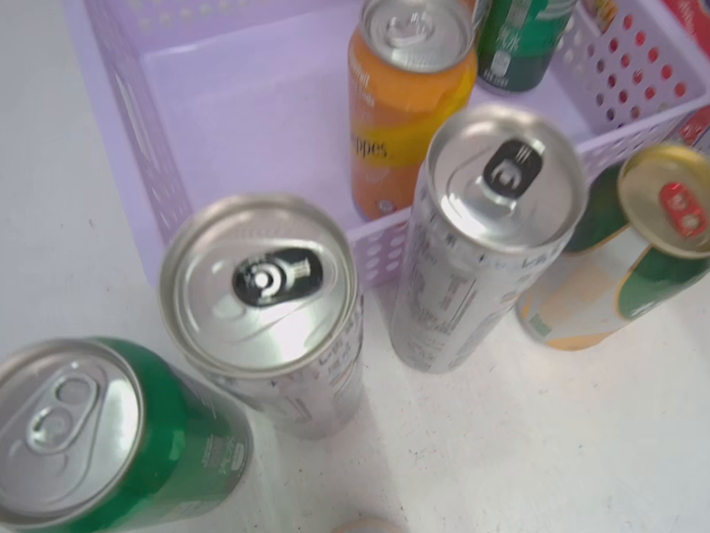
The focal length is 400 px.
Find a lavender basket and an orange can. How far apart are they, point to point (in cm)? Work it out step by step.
Lavender basket: pixel (209, 28), depth ≈ 31.7 cm
Orange can: pixel (412, 63), depth ≈ 18.9 cm
Offset in the image plane ≈ 18.4 cm
Depth offset = 31.7 - 18.9 = 12.8 cm
Total distance = sqrt(offset in the image plane^2 + depth offset^2) = sqrt(18.4^2 + 12.8^2) = 22.4 cm
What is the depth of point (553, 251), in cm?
13.7
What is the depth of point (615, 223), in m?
0.182
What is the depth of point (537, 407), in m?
0.259
